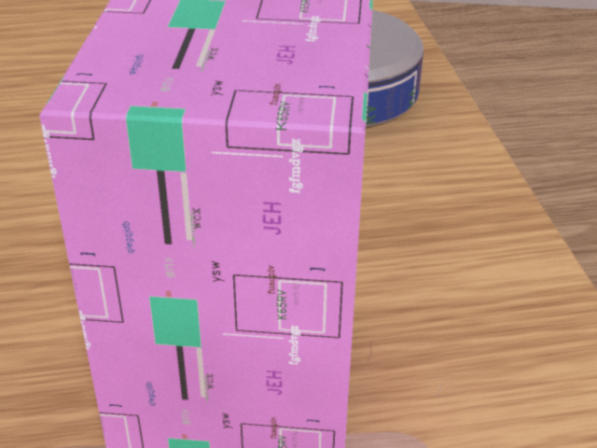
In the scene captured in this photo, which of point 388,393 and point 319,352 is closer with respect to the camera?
point 319,352

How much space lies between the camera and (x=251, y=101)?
0.181 m

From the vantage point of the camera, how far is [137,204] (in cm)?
18.9

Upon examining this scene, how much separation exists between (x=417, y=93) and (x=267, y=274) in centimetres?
30.5

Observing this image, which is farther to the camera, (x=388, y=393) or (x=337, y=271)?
(x=388, y=393)

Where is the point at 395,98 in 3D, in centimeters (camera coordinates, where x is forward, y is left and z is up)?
(46.3, -5.1, 6.6)

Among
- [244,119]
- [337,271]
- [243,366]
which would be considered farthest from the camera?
[243,366]

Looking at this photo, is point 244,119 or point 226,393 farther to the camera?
point 226,393

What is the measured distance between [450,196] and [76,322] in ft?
0.602

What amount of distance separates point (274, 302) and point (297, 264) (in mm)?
13

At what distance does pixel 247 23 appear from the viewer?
8.23 inches

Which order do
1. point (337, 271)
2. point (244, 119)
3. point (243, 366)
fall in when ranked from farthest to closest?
1. point (243, 366)
2. point (337, 271)
3. point (244, 119)

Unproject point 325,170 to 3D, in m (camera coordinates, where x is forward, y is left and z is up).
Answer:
(0.179, -0.005, 0.011)

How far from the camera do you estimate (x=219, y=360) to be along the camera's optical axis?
217mm

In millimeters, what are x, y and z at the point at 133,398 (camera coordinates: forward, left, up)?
(229, 43, -45)

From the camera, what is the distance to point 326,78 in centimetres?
18.8

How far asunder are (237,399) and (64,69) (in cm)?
34.5

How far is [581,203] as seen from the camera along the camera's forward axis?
1854mm

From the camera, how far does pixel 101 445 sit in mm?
304

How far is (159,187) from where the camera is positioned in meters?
0.186

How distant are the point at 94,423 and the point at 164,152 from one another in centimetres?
16.6

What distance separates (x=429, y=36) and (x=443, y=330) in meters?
0.260

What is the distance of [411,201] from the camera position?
0.420 m
